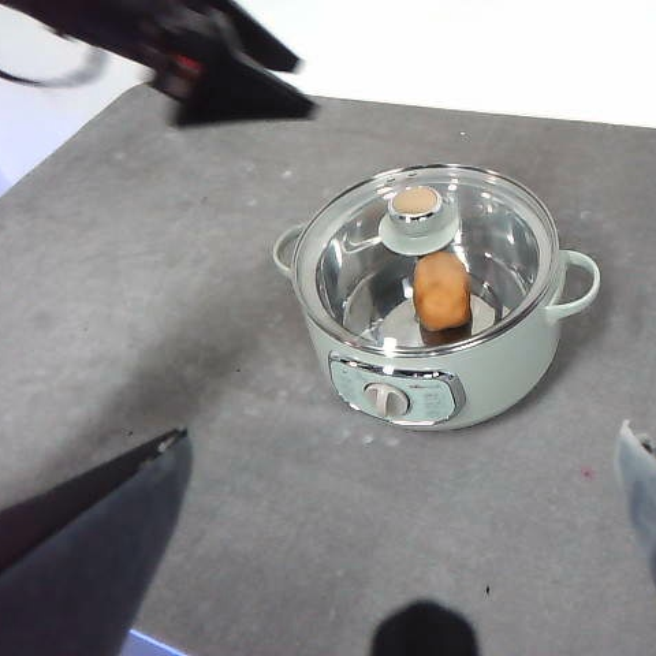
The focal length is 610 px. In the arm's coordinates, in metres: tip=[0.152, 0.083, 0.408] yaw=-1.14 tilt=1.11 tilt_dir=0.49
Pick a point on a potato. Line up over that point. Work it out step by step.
Potato: pixel (443, 290)
Where the gripper would land: below the picture
Gap right in the picture ≈ -0.006 m
Gap up in the picture ≈ 0.333 m
Picture right, in the arm's axes = (cos(yaw), sin(yaw)) = (cos(-1.14), sin(-1.14)) = (0.418, -0.909)
Picture up, in the arm's axes = (-sin(yaw), cos(yaw)) = (0.909, 0.418)
Move = gap right · picture right + gap up · picture up = -0.006 · (0.418, -0.909) + 0.333 · (0.909, 0.418) = (0.300, 0.145) m
Target = tip + move = (0.152, 0.083) + (0.300, 0.145) = (0.452, 0.228) m
Length of the move = √(0.300² + 0.145²) = 0.333 m
Lined up before moving (within 0.02 m)? 0.333 ≥ 0.02, so no
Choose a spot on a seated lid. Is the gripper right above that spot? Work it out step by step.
Seated lid: pixel (429, 261)
Where the gripper would land: below the picture
Gap right in the picture ≈ -0.017 m
Gap up in the picture ≈ 0.353 m
Picture right, in the arm's axes = (cos(yaw), sin(yaw)) = (cos(-1.14), sin(-1.14)) = (0.418, -0.909)
Picture up, in the arm's axes = (-sin(yaw), cos(yaw)) = (0.909, 0.418)
Move = gap right · picture right + gap up · picture up = -0.017 · (0.418, -0.909) + 0.353 · (0.909, 0.418) = (0.314, 0.163) m
Target = tip + move = (0.152, 0.083) + (0.314, 0.163) = (0.466, 0.246) m
Length of the move = √(0.314² + 0.163²) = 0.354 m
Lined up (within 0.02 m)? 0.354 ≥ 0.02, so no
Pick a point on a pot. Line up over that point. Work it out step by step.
Pot: pixel (433, 358)
Where the gripper would land: below the picture
Gap right in the picture ≈ -0.014 m
Gap up in the picture ≈ 0.234 m
Picture right, in the arm's axes = (cos(yaw), sin(yaw)) = (cos(-1.14), sin(-1.14)) = (0.418, -0.909)
Picture up, in the arm's axes = (-sin(yaw), cos(yaw)) = (0.909, 0.418)
Move = gap right · picture right + gap up · picture up = -0.014 · (0.418, -0.909) + 0.234 · (0.909, 0.418) = (0.207, 0.111) m
Target = tip + move = (0.152, 0.083) + (0.207, 0.111) = (0.359, 0.194) m
Length of the move = √(0.207² + 0.111²) = 0.235 m
Lined up before moving (within 0.02 m)? 0.235 ≥ 0.02, so no
